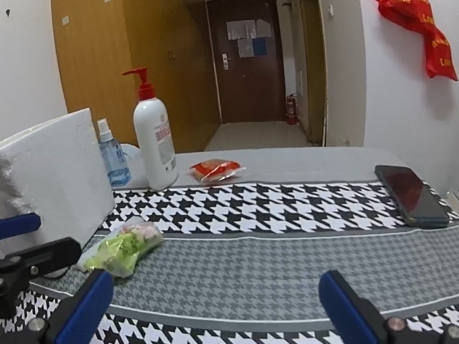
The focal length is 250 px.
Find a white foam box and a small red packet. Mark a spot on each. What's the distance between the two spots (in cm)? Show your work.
White foam box: at (48, 170), depth ≈ 22.0 cm
Small red packet: at (215, 170), depth ≈ 38.3 cm
Offset across the image ≈ 18.0 cm
Depth offset = 38.3 - 22.0 = 16.3 cm
Distance = sqrt(offset across the image^2 + depth offset^2) = sqrt(18.0^2 + 16.3^2) = 24.3 cm
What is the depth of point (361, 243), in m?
0.232
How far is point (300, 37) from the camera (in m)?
2.323
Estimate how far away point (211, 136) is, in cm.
315.5
